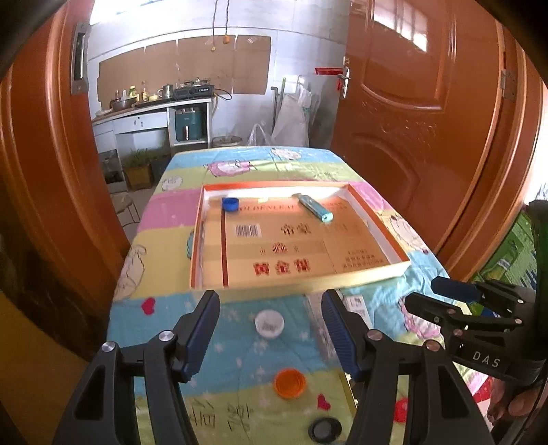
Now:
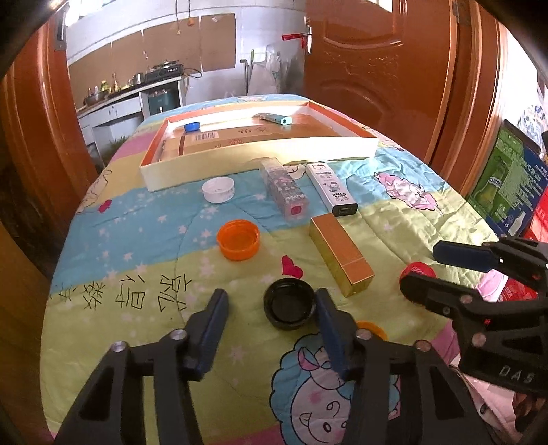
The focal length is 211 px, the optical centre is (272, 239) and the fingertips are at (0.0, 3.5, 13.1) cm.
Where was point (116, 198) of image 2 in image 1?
[160, 299]
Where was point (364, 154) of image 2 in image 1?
[394, 275]
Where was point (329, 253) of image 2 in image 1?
[352, 399]
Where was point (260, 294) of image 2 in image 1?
[302, 423]
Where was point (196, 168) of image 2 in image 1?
[246, 296]
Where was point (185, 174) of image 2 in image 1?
[236, 299]
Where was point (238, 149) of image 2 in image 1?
[289, 287]
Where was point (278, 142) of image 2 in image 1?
[326, 280]
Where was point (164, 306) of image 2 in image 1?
[233, 427]
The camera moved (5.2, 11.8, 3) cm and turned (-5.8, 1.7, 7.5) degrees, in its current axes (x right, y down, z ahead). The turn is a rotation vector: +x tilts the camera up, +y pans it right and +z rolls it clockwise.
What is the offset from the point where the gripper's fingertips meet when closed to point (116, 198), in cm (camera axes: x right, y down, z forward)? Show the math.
In image 1: (160, 299)
Lens distortion: too large to triangulate
Estimated depth ≈ 19.7 cm
Right of the camera ≈ -18.5 cm
Down from the camera ≈ -4.9 cm
From the fingertips = (right, down, depth) - fingertips = (-18.5, -4.9, 19.7) - (0.0, 3.5, 13.1) = (-18.5, -8.4, 6.6) cm
Between the fingers? no
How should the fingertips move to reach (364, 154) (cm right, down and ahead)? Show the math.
In image 1: (394, 275)
Lens distortion: too large to triangulate
Estimated depth ≈ 25.3 cm
Right of the camera ≈ 12.6 cm
Down from the camera ≈ -11.7 cm
From the fingertips = (right, down, depth) - fingertips = (12.6, -11.7, 25.3) - (0.0, 3.5, 13.1) = (12.6, -15.2, 12.2) cm
Between the fingers? no
